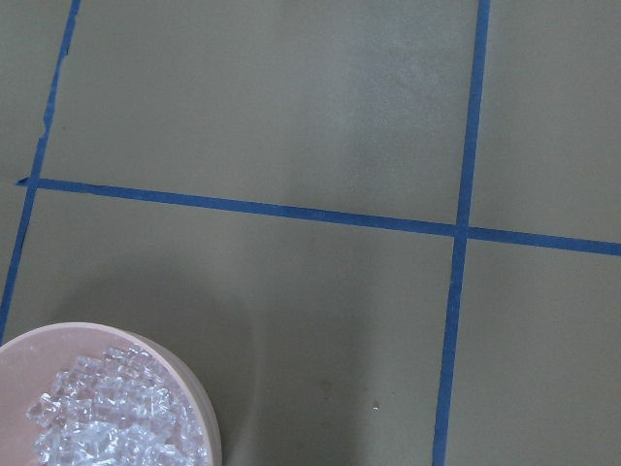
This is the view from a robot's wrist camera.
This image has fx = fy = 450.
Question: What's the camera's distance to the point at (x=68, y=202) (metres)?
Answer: Maybe 0.430 metres.

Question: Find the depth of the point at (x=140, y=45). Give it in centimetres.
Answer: About 44.5 centimetres from the camera.

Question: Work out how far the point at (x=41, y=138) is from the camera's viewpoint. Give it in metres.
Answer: About 0.444 metres from the camera.

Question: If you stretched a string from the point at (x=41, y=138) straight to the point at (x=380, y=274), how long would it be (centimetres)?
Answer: I get 35.7 centimetres.

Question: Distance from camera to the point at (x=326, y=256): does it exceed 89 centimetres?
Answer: No

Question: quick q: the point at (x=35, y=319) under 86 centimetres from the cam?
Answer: Yes

